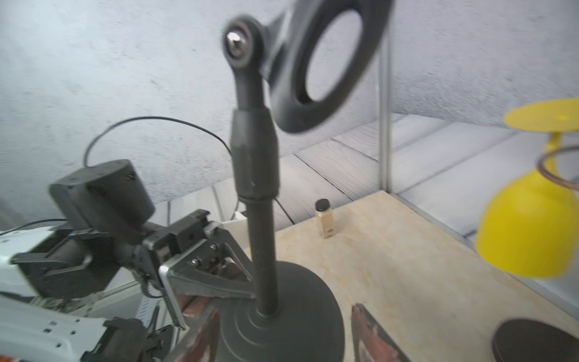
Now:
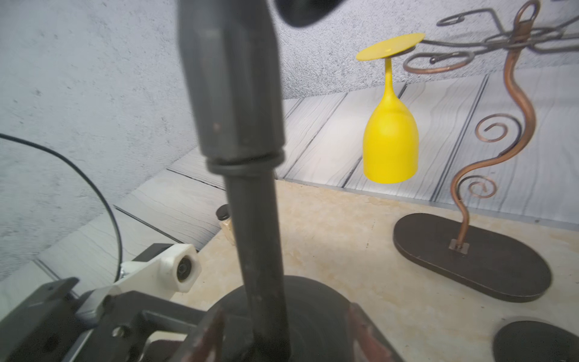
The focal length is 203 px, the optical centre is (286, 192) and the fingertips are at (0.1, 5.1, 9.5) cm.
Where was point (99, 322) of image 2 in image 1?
[209, 238]
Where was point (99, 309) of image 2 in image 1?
[212, 231]
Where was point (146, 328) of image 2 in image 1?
[224, 252]
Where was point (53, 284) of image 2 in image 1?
[201, 211]
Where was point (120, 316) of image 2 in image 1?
[217, 239]
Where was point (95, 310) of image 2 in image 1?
[209, 231]
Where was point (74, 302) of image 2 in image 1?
[204, 223]
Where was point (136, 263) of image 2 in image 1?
[241, 215]
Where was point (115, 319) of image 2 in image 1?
[215, 240]
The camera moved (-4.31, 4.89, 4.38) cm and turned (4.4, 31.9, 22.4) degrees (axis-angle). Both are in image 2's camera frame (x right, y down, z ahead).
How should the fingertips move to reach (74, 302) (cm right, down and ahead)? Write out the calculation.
Match in image 1: (204, 223)
Lens distortion: small
Corrected for the turn = (204, 223) rotated by (-4.4, -31.9, -22.4) degrees = (46, 336)
Parallax in y = 336 - 302 = 34 px
Pixels from centre = 336 - 192 = 144 px
Depth = (focal length * move down - pixels from centre * move ahead) / parallax = (203 * 4.89 - 144 * 4.38) / 34 = (992.67 - 630.72) / 34 = 361.95 / 34 = 10.6 cm
Right of the camera ≈ -11.1 cm
Down from the camera ≈ 5.3 cm
From the fingertips = (right, down, depth) - fingertips = (-11.1, 5.3, 10.6) - (0.1, 5.1, 9.5) = (-11.2, 0.2, 1.1) cm
Would closing now pinch that exact spot? no
